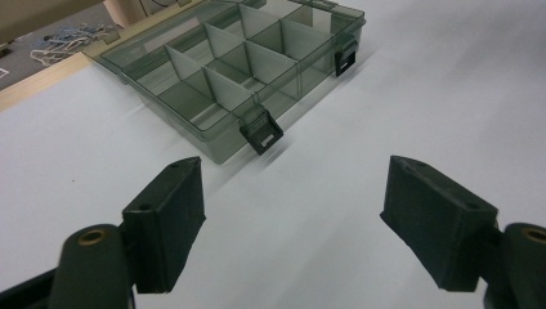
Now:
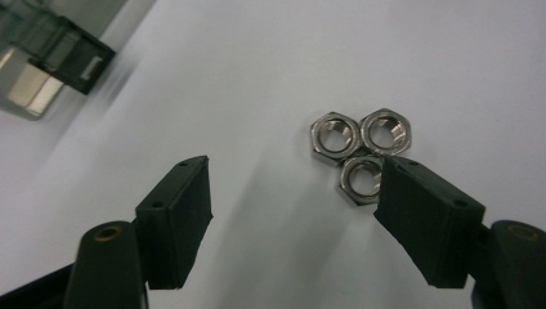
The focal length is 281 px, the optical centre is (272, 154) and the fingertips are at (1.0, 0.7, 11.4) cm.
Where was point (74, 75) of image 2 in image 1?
[258, 141]
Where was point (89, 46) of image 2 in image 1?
[270, 127]
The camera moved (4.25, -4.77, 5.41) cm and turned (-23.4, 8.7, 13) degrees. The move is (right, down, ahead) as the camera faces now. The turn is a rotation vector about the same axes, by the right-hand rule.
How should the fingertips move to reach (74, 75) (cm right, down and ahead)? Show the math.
Same point in image 1: (258, 141)
Lens distortion: small
With the camera's turn undone = (258, 141) rotated by (23.4, -8.7, -13) degrees = (193, 25)
Parallax in x = 193 - 74 = 119 px
Pixels from centre = 193 - 272 = -79 px
Depth = (focal length × move right - pixels from centre × move ahead) / parallax = (281 × 4.25 - (-79) × 5.41) / 119 = (1194.25 - (-427.39)) / 119 = 1621.64 / 119 = 13.6 cm
Right of the camera ≈ -9.8 cm
Down from the camera ≈ -3.9 cm
From the fingertips = (right, down, depth) - fingertips = (-9.8, -3.9, 13.6) - (1.0, 0.7, 11.4) = (-10.8, -4.6, 2.2) cm
Between the fingers? no
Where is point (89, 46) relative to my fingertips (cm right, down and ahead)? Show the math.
Same point in image 1: (270, 127)
Lens distortion: small
With the camera's turn undone = (270, 127) rotated by (23.4, -8.7, -13) degrees = (202, 5)
Parallax in x = 202 - 89 = 113 px
Pixels from centre = 202 - 272 = -70 px
Depth = (focal length × move right - pixels from centre × move ahead) / parallax = (281 × 4.25 - (-70) × 5.41) / 113 = (1194.25 - (-378.7)) / 113 = 1572.95 / 113 = 13.9 cm
Right of the camera ≈ -9.2 cm
Down from the camera ≈ -5.4 cm
From the fingertips = (right, down, depth) - fingertips = (-9.2, -5.4, 13.9) - (1.0, 0.7, 11.4) = (-10.2, -6.1, 2.5) cm
Between the fingers? no
